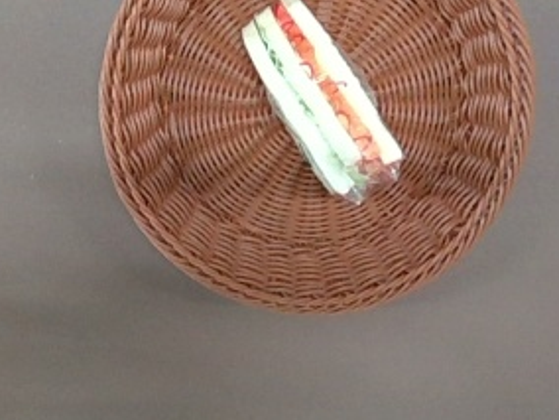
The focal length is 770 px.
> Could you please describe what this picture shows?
The picture shows a round, brown woven basket on a plain grey surface, holding what appears to be a sandwich in clear wrapping.
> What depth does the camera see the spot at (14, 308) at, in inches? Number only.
24.1
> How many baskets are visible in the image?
There is one basket visible.
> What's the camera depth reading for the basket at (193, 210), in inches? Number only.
22.4
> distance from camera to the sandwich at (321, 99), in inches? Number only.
18.6
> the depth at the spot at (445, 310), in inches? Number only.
24.3
